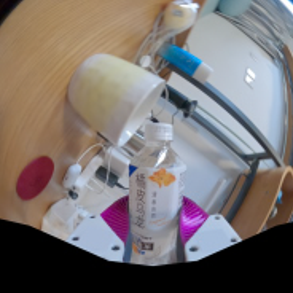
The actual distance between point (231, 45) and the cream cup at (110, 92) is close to 106.5 centimetres.
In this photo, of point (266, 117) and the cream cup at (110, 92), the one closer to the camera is the cream cup at (110, 92).
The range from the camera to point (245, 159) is 48.5 centimetres.
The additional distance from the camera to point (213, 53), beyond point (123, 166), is 25.0 centimetres.
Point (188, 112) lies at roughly 32.6 centimetres from the camera.
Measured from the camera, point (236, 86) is 58.9 centimetres away.
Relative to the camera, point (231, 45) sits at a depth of 64.0 centimetres.
